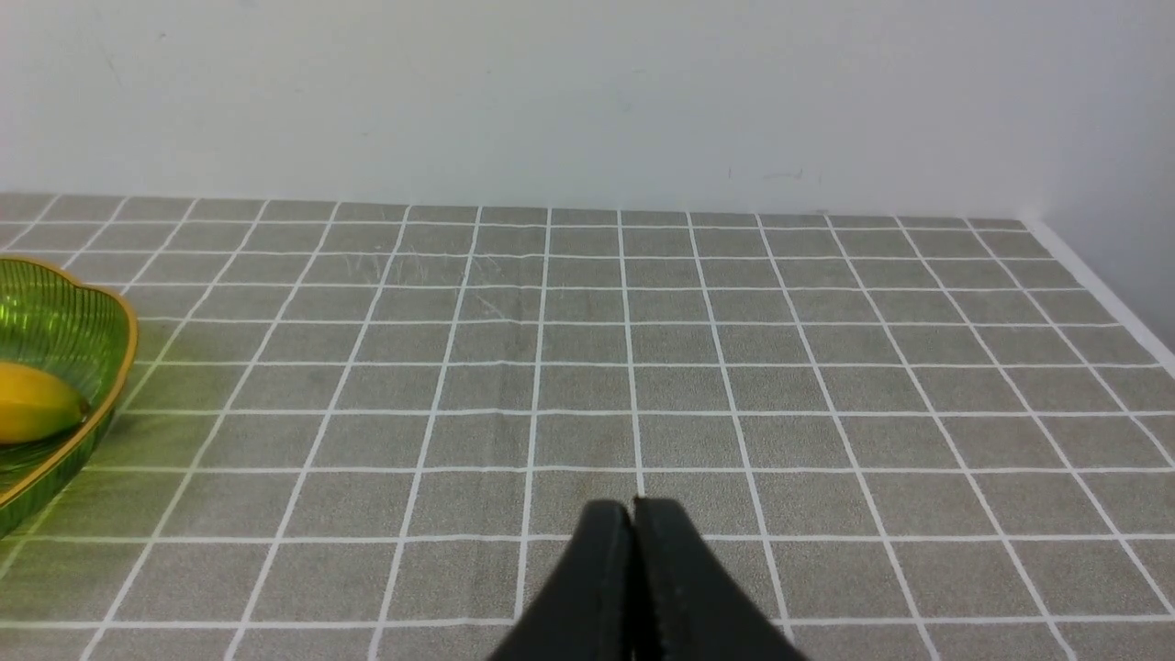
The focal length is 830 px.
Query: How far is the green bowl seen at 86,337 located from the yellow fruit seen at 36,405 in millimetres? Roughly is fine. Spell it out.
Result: Sixty-eight millimetres
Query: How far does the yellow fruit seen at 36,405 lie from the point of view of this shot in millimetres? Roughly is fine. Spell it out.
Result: Three hundred forty-three millimetres
